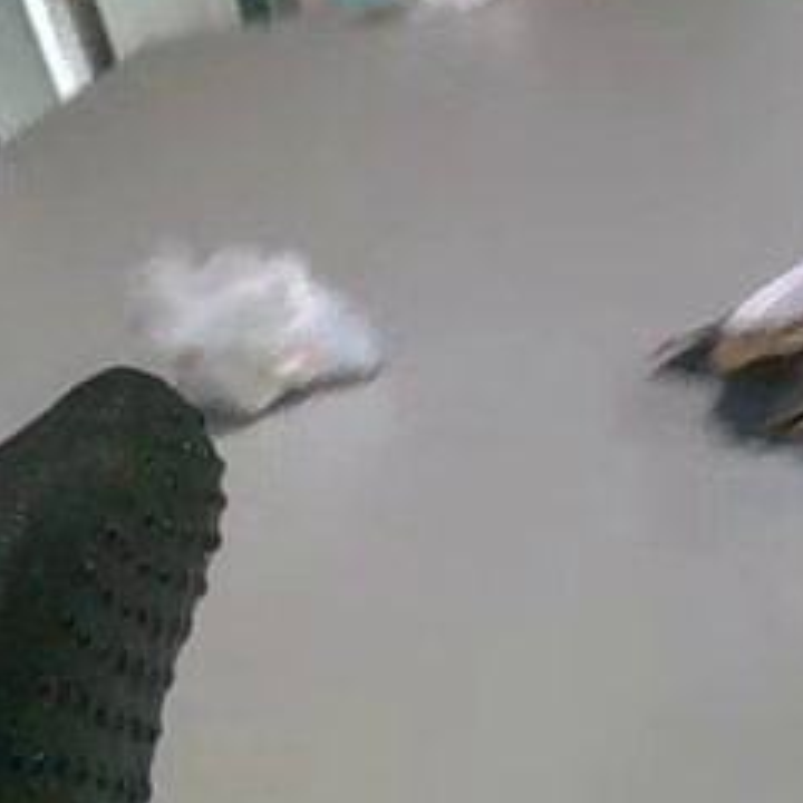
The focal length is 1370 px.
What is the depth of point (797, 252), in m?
0.39
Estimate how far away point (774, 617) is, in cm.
25.3
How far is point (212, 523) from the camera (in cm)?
10.1
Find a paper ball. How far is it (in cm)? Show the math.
Position in the image: (252, 322)
Opposite edges: (138, 331), (373, 331)
Apparent span = 373 - 138 = 235 px
Real span ≈ 6.3 cm
Depth = focal length · real span / apparent span = 1370 · 6.3 / 235 = 36.7 cm
